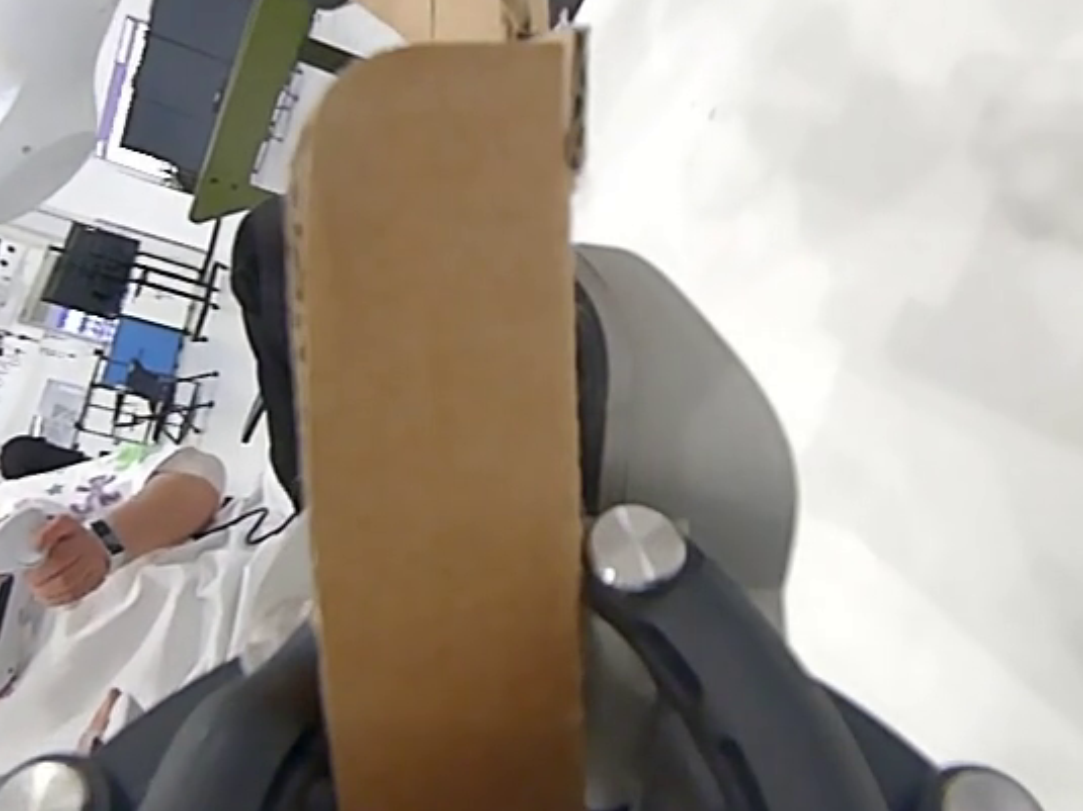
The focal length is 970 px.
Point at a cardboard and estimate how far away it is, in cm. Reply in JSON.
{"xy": [434, 172], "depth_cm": 7.2}
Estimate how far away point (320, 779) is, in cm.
7.8
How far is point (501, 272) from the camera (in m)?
0.074
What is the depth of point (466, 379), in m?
0.074
